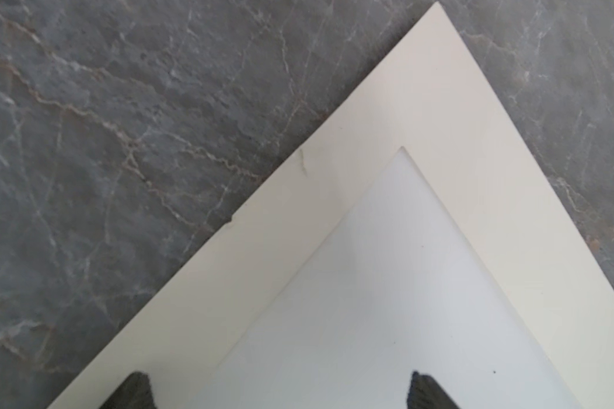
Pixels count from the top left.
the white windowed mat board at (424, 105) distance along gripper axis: 7.9 cm.
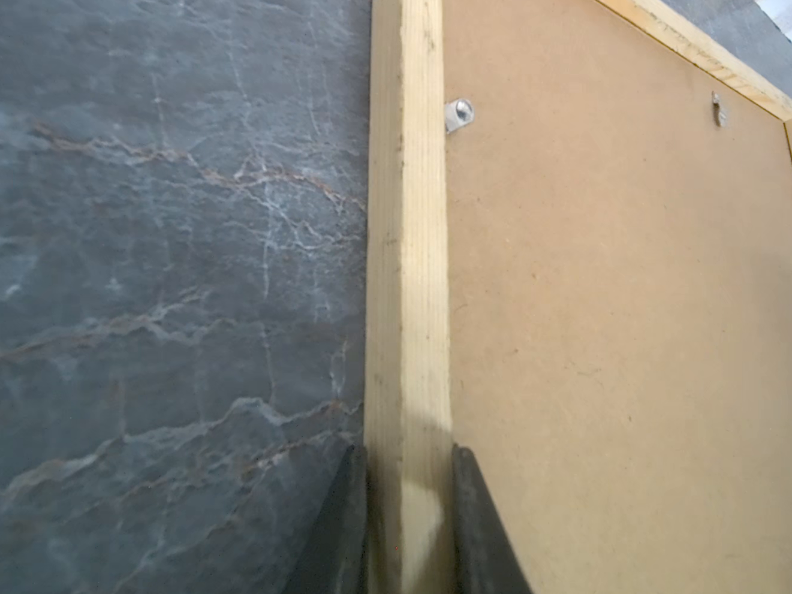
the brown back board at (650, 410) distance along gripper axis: 4.0 cm.
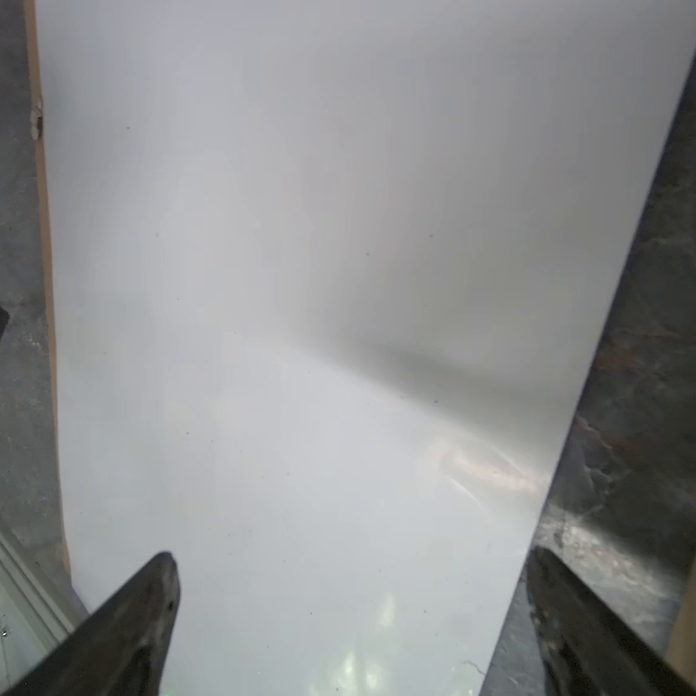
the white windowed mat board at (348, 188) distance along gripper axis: 7.1 cm.
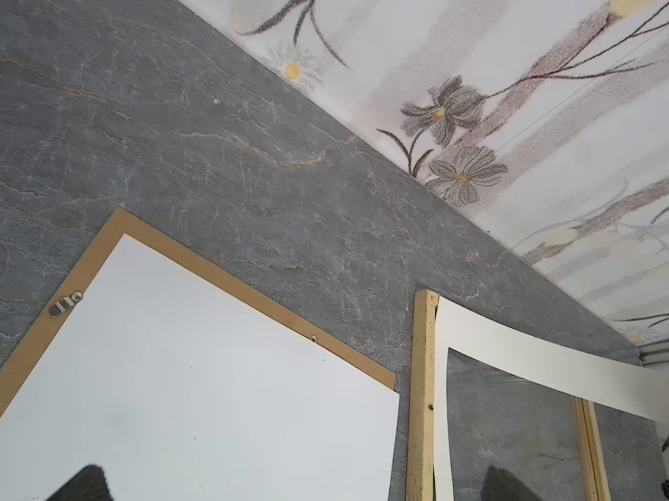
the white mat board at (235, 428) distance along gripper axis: 14.7 cm.
